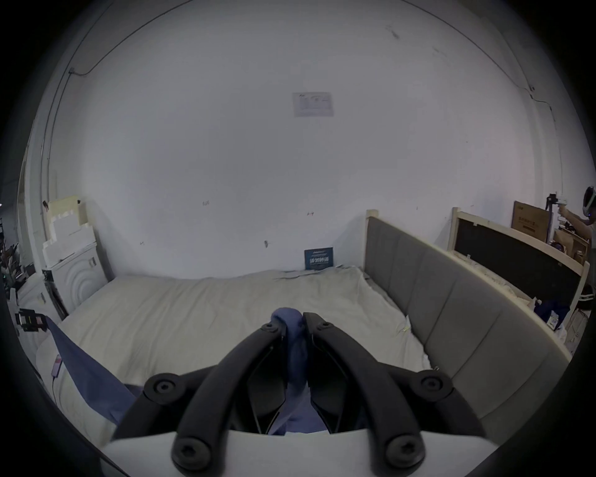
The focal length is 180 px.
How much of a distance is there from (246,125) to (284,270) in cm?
89.7

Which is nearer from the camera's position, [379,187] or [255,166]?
[255,166]

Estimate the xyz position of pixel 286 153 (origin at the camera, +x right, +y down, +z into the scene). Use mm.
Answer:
(-62, -465, 893)

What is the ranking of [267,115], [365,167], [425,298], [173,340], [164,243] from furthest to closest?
[164,243] > [365,167] > [267,115] > [173,340] > [425,298]

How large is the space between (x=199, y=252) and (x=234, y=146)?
690mm

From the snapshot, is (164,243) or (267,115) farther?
(164,243)

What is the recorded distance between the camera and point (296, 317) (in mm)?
104

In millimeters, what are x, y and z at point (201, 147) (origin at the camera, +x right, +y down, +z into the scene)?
(-564, -538, 843)

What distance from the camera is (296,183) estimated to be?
94.6 cm

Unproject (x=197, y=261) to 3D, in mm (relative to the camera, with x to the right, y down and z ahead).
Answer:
(-672, 146, 1050)

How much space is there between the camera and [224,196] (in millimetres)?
943

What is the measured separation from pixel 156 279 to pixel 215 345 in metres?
0.88

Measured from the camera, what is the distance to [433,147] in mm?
890

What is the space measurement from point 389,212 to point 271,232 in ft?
2.45

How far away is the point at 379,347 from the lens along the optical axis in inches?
17.81

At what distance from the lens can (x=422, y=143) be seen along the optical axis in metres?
0.88

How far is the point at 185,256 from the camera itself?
1.04 m

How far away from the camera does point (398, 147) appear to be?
0.90m

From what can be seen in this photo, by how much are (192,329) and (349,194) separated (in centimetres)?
104.4

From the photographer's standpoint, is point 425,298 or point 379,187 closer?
point 425,298

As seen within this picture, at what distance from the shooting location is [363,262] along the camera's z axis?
1.09 m

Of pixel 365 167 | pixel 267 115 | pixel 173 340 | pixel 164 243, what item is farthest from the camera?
pixel 164 243

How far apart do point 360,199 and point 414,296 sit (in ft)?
2.15
